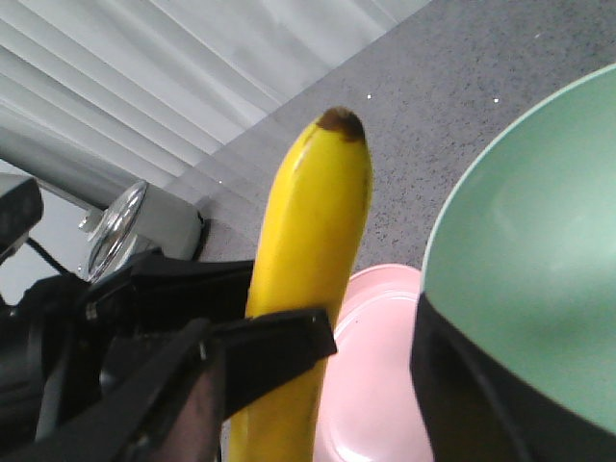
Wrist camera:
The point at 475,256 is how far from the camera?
28.1 centimeters
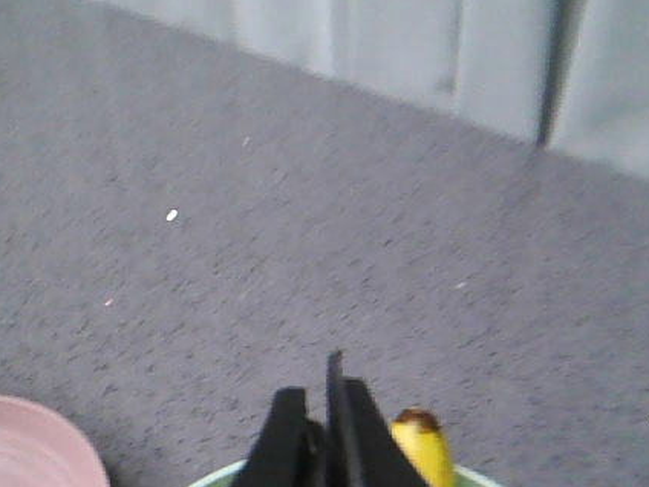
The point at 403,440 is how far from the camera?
27.5 centimeters
